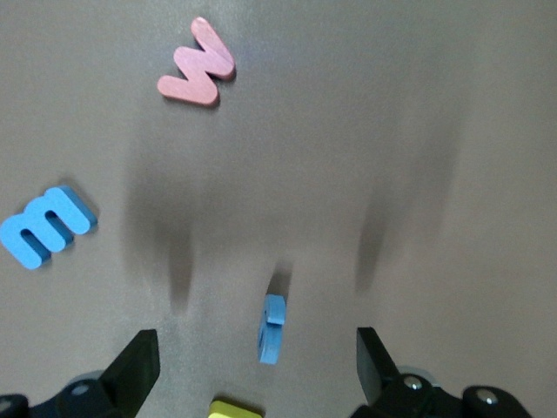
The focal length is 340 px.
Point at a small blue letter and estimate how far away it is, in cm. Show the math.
Position in the image: (272, 327)
Edge pixels: (266, 363), (276, 294)
Apparent size = sqrt((276 - 266)^2 + (363 - 294)^2) = 70 px
True size ≈ 3.2 cm
Depth = focal length * true size / apparent size = 340 * 3.2 / 70 = 15.5 cm
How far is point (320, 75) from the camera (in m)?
0.156
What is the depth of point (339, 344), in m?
0.185
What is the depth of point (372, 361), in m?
0.122
